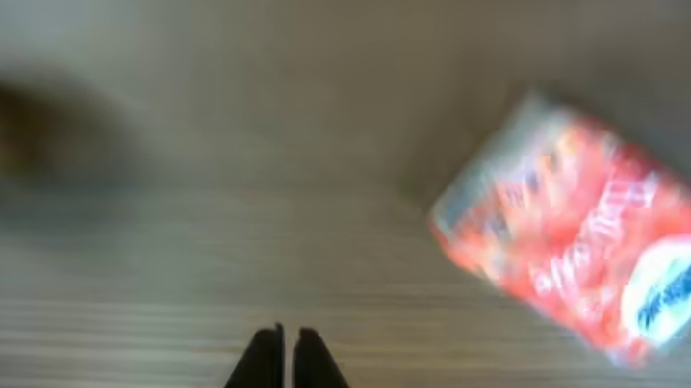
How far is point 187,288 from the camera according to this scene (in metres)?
0.20

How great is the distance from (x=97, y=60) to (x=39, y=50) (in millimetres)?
21

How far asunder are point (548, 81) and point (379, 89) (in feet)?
0.17

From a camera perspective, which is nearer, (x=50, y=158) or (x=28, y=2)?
(x=28, y=2)

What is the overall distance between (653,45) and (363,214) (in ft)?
0.34

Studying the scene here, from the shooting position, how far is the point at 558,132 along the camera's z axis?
0.15 metres

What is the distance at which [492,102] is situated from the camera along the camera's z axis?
17.1cm

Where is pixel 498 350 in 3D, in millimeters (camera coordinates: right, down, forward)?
(57, 58, 207)

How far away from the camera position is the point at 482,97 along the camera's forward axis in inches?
6.72

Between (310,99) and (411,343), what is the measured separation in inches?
4.02

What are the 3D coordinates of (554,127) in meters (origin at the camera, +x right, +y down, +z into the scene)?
(0.058, -0.019, 0.153)

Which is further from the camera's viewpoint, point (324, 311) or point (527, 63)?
point (324, 311)

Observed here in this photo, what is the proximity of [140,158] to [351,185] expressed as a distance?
0.08 meters

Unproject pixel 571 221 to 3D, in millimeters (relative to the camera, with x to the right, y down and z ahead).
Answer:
(64, 8, 158)

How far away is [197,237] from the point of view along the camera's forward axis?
0.19 m

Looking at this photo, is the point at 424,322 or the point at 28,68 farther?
the point at 424,322

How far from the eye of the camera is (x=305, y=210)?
0.19 metres

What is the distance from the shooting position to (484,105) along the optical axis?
172 millimetres

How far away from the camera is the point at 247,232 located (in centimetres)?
19.2

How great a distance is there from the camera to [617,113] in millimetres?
172

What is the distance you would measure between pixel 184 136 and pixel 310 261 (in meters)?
0.07

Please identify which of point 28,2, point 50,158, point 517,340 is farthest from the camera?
point 517,340

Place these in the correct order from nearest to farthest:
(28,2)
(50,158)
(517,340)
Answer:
(28,2)
(50,158)
(517,340)
